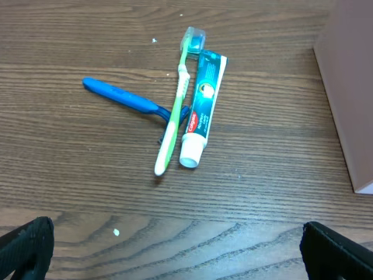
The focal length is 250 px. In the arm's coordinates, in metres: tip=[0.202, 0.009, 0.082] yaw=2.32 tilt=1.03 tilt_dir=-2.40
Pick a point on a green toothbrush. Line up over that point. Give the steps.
Green toothbrush: pixel (175, 109)
Spot straight below the gripper: (176, 263)
Gap right in the image: about -0.003 m
Gap up in the image: about 0.122 m
Image right, in the arm's axes = (cos(yaw), sin(yaw)) = (cos(2.32), sin(2.32)) = (-0.681, 0.732)
Image up, in the arm's axes = (-sin(yaw), cos(yaw)) = (-0.732, -0.681)
Move = gap right * image right + gap up * image up = -0.003 * (-0.681, 0.732) + 0.122 * (-0.732, -0.681) = (-0.087, -0.085) m
Target = tip + move = (0.202, 0.009) + (-0.087, -0.085) = (0.115, -0.076) m
Length of the move = sqrt((-0.087)^2 + (-0.085)^2) = 0.122 m
Lined up before moving (within 0.02 m)? 0.122 >= 0.02, so no
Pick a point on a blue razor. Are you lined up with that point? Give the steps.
Blue razor: pixel (124, 96)
Spot straight below the gripper: (176, 263)
Gap right in the image: about -0.051 m
Gap up in the image: about 0.139 m
Image right, in the arm's axes = (cos(yaw), sin(yaw)) = (cos(2.32), sin(2.32)) = (-0.681, 0.732)
Image up, in the arm's axes = (-sin(yaw), cos(yaw)) = (-0.732, -0.681)
Move = gap right * image right + gap up * image up = -0.051 * (-0.681, 0.732) + 0.139 * (-0.732, -0.681) = (-0.067, -0.132) m
Target = tip + move = (0.202, 0.009) + (-0.067, -0.132) = (0.135, -0.123) m
Length of the move = sqrt((-0.067)^2 + (-0.132)^2) = 0.148 m
Lined up (within 0.02 m)? 0.148 >= 0.02, so no
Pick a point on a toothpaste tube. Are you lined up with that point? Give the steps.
Toothpaste tube: pixel (200, 105)
Spot straight below the gripper: (176, 263)
Gap right in the image: about 0.020 m
Gap up in the image: about 0.125 m
Image right, in the arm's axes = (cos(yaw), sin(yaw)) = (cos(2.32), sin(2.32)) = (-0.681, 0.732)
Image up, in the arm's axes = (-sin(yaw), cos(yaw)) = (-0.732, -0.681)
Move = gap right * image right + gap up * image up = 0.020 * (-0.681, 0.732) + 0.125 * (-0.732, -0.681) = (-0.105, -0.070) m
Target = tip + move = (0.202, 0.009) + (-0.105, -0.070) = (0.097, -0.061) m
Length of the move = sqrt((-0.105)^2 + (-0.070)^2) = 0.126 m
Lined up (within 0.02 m)? 0.126 >= 0.02, so no
